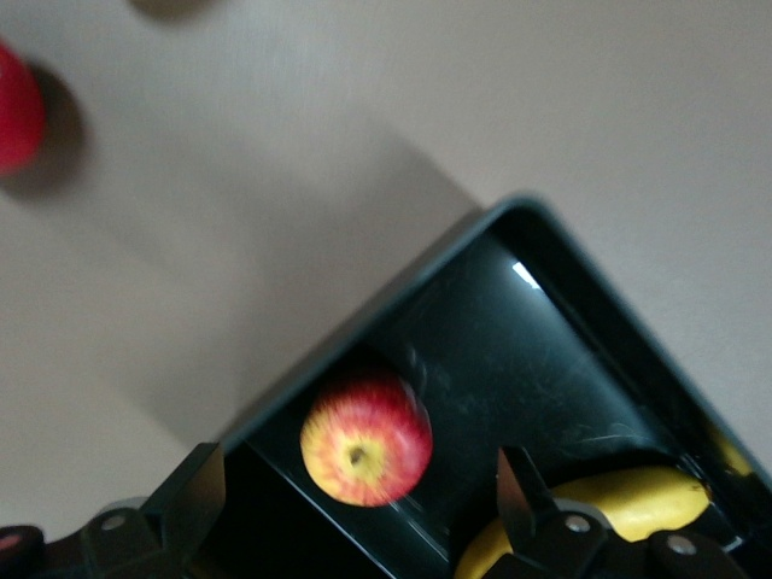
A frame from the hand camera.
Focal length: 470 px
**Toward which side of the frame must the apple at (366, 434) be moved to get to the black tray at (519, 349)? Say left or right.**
Right

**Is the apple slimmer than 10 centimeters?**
Yes

